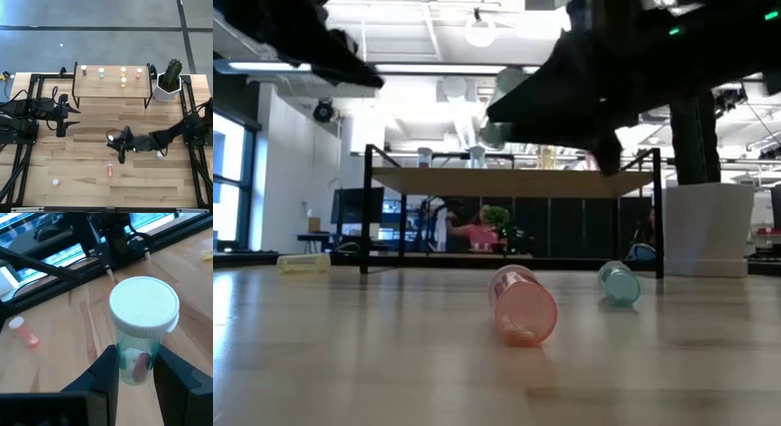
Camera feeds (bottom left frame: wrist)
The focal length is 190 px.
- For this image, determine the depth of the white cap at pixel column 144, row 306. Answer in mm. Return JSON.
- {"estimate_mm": 64}
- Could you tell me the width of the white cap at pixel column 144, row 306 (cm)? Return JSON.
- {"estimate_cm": 2.3}
